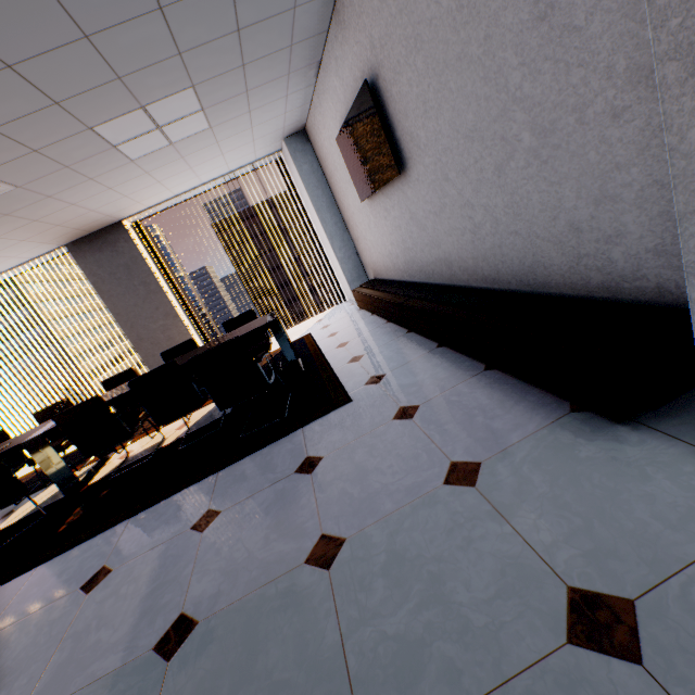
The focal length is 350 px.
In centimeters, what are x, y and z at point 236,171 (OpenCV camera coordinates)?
(-194, -308, 607)

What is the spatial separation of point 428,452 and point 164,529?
6.19 feet

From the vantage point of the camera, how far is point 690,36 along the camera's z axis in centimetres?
82

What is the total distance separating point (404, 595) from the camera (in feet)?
4.22

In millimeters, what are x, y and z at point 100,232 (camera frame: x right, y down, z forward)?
(-4163, -1930, 5855)

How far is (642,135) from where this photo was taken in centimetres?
136

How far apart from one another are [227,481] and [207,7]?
338 centimetres

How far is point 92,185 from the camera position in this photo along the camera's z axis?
4184 mm

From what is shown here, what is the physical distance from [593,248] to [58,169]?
472 cm

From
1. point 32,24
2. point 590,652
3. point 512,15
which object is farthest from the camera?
point 32,24

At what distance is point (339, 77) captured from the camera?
11.9ft

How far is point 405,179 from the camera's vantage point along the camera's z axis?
10.9 ft

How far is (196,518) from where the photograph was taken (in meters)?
2.34

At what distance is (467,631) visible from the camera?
3.61 feet

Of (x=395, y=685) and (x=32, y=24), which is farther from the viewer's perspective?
(x=32, y=24)

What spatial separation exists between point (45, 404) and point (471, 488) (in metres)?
78.8

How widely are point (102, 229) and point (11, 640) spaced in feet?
18.8

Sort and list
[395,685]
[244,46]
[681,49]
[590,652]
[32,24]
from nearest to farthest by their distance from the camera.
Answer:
[681,49], [590,652], [395,685], [32,24], [244,46]

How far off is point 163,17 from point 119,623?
12.0 feet

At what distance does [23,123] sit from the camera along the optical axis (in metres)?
2.68

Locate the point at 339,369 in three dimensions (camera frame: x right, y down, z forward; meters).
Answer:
(-0.09, 0.24, 3.76)

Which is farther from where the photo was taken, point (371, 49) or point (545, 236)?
point (371, 49)

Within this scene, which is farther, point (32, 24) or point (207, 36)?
point (207, 36)
